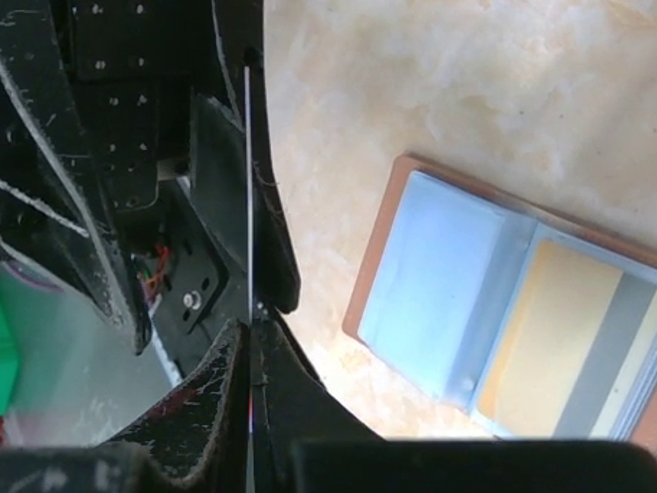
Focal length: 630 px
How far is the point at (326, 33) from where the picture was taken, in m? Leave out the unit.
0.366
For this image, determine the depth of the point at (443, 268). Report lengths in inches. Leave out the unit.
11.9
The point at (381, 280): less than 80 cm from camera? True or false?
true
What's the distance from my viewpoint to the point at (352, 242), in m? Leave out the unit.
0.356
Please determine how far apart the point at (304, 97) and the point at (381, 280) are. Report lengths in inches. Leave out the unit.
5.0
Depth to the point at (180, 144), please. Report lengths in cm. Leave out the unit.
23.3
